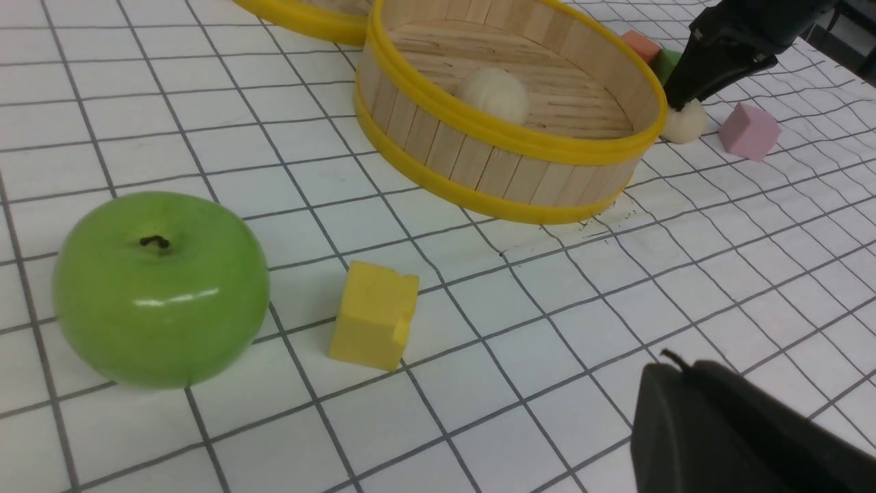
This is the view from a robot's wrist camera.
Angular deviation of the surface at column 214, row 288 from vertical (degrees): 52
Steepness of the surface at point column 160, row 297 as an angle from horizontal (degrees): 34
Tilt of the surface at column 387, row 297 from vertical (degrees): 88
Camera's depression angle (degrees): 43
